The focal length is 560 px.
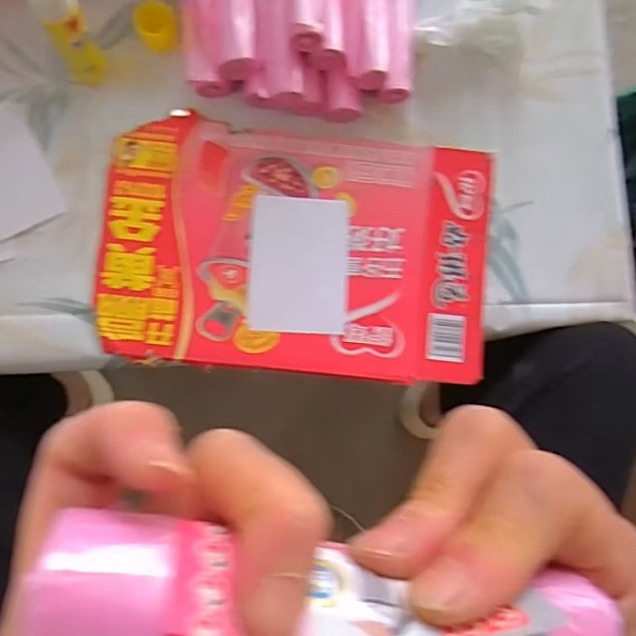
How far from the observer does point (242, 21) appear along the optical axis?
45.5 cm

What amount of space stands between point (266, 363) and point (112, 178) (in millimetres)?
199

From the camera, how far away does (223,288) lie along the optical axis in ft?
1.514

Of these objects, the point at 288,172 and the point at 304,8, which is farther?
the point at 288,172

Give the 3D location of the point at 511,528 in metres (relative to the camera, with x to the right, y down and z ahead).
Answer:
(0.042, 0.046, 0.125)

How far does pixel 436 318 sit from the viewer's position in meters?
0.473

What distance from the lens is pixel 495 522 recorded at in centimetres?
12.7

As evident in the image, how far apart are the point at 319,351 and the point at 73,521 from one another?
36.0 cm

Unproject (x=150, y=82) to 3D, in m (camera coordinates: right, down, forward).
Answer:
(-0.141, -0.197, 0.469)

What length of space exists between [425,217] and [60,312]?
31.3cm

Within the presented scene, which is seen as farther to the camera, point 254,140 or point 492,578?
point 254,140

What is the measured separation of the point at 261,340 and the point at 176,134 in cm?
18.7

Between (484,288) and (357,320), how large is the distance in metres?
0.111

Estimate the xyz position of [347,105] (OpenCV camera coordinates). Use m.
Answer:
(0.024, -0.176, 0.474)

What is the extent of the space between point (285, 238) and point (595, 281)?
262mm

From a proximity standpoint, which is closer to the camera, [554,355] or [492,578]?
[492,578]

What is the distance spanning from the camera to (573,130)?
0.500m

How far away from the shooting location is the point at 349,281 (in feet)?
1.548

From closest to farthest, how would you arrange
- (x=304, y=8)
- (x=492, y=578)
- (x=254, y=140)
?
(x=492, y=578)
(x=304, y=8)
(x=254, y=140)

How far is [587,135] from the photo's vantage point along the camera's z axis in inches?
19.75

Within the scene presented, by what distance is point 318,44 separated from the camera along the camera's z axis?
442 mm

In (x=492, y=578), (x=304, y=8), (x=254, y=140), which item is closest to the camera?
(x=492, y=578)

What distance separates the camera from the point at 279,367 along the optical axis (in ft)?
1.503
